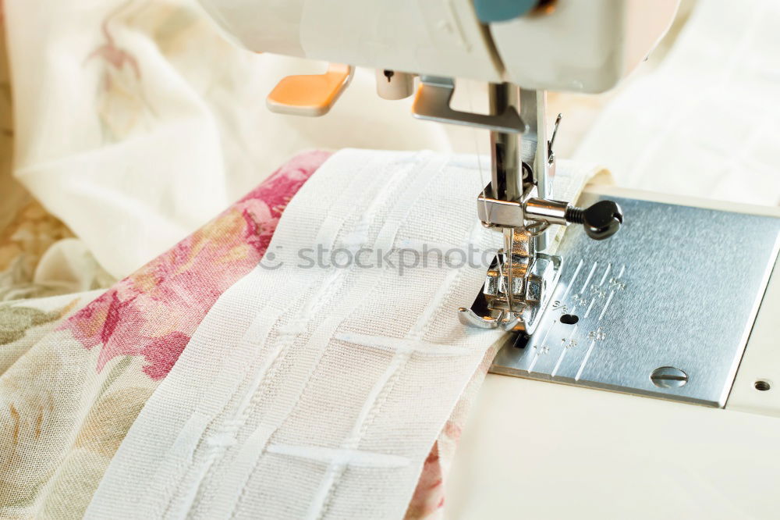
The width across the presser foot at pixel (519, 299) works out to 0.02 m.
The distance between the camera and the presser foot at pixel (519, 299) comes out to 0.36 m.
The orange lever at pixel (310, 91) appears at a camera distance of 0.35 m.
The actual distance between the presser foot at pixel (519, 299) and the orange lever at pixel (310, 91) is close to 0.08 m.
